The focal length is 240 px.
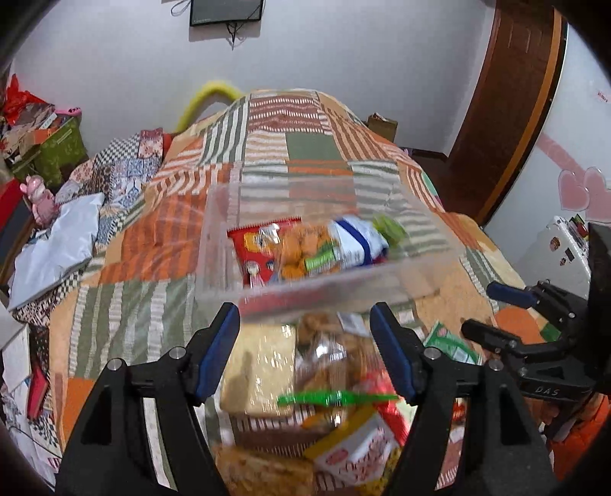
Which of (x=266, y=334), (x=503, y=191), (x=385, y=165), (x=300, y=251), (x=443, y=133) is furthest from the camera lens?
(x=443, y=133)

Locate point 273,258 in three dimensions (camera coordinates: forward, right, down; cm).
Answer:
(23.9, -3.3, 1.2)

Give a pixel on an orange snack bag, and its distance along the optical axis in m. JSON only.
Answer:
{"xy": [302, 248], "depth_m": 0.221}

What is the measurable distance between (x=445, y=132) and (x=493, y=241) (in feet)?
4.345

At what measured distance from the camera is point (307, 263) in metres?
0.208

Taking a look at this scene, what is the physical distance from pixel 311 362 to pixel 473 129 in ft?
7.776

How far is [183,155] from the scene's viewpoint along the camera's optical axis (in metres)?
0.444

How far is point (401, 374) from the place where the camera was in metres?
0.067

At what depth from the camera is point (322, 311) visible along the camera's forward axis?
20.9 centimetres

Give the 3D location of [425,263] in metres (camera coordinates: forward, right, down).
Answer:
(0.195, 0.109, 0.015)

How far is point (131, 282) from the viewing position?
21.6 centimetres

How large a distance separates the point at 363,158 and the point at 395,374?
18.18 inches

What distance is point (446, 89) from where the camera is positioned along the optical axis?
1.435 metres

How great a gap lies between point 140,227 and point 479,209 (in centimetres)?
214.4

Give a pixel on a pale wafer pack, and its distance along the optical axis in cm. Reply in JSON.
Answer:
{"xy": [260, 374], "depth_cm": 15.0}

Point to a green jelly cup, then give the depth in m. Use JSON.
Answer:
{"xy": [388, 229], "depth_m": 0.260}

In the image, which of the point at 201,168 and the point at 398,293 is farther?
the point at 201,168

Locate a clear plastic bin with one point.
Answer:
(267, 294)

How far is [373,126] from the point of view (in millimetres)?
1328

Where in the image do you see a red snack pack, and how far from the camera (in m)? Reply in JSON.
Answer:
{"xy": [248, 248], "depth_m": 0.244}

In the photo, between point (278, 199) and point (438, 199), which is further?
point (438, 199)

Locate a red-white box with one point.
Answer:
[355, 446]

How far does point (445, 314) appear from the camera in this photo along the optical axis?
0.236 m
